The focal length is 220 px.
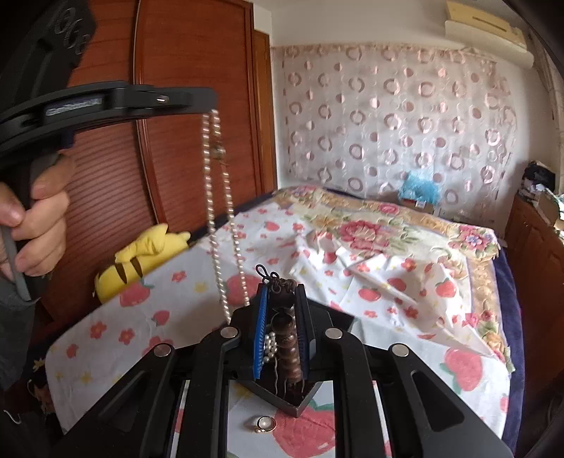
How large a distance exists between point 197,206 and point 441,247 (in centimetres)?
123.6

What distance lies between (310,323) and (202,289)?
0.326 metres

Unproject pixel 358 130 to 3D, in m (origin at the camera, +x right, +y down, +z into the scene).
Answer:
(0.695, -0.965, 1.695)

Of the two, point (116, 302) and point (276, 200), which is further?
point (276, 200)

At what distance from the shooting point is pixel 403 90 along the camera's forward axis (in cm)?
128.1

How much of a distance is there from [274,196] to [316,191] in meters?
0.291

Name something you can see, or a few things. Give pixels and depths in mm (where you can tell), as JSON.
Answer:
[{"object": "wooden wardrobe", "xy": [169, 141], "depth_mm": 796}, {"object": "brown beaded bracelet", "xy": [287, 342]}, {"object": "box", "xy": [300, 405], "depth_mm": 149}, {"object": "yellow plush toy", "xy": [141, 257], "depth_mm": 598}, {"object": "pearl ring", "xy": [265, 424]}, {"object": "strawberry-print sheet", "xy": [441, 317], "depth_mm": 474}]

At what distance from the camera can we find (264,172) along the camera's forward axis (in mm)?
1392

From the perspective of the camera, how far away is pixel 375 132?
1620 mm

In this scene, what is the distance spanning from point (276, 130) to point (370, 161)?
1058 millimetres

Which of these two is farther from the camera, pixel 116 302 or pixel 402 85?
pixel 402 85

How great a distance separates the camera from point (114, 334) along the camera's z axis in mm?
262

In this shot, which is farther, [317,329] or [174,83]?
[174,83]

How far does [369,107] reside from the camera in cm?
153.0

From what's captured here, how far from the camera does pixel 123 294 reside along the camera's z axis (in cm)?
34.7

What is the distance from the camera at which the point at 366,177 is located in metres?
1.876

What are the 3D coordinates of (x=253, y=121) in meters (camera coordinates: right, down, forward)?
(-0.163, -0.701, 1.177)

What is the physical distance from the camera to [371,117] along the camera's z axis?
1568mm
